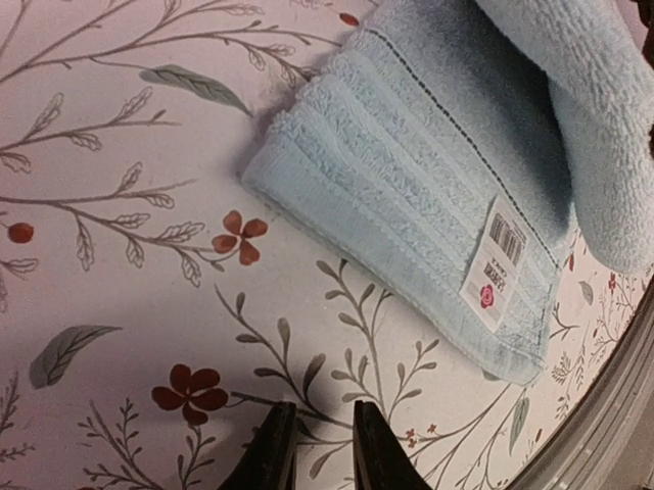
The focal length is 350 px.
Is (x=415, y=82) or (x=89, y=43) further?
(x=415, y=82)

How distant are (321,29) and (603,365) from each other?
292 mm

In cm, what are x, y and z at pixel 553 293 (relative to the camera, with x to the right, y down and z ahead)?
(11.6, 2.7, 14.9)

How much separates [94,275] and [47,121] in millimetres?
45

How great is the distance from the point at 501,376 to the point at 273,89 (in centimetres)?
14.1

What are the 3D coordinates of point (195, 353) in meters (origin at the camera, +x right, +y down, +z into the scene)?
(-0.034, 0.030, 0.086)

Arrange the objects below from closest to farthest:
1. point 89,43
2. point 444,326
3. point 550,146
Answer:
point 89,43 < point 444,326 < point 550,146

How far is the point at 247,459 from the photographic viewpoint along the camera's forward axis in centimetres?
6.3

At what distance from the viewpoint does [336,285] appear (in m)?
0.105

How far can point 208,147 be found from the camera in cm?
9.1

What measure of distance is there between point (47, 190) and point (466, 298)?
0.450 feet

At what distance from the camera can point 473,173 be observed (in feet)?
0.416

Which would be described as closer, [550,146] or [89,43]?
[89,43]

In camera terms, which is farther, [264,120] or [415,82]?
[415,82]

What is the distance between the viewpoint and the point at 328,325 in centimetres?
10.3

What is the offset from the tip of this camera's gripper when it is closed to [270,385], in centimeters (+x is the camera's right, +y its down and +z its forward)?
(-1.6, -1.0, 0.0)

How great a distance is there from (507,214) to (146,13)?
6.04 inches

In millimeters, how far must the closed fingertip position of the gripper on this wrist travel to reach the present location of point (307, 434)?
11

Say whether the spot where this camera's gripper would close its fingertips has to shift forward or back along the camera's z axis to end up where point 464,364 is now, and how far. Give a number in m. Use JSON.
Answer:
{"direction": "forward", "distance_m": 0.033}

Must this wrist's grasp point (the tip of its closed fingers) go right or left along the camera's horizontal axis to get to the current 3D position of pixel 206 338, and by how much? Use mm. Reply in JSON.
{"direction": "left", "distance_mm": 32}

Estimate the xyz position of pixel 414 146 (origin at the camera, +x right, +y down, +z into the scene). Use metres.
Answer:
(0.031, -0.033, 0.115)

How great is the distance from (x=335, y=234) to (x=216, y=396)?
0.190 ft

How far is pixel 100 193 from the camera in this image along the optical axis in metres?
0.078

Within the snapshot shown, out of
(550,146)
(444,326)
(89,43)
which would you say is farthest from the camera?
(550,146)

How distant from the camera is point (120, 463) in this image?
73 millimetres

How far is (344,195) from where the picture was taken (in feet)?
0.335

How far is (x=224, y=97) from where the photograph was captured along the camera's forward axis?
0.304 feet
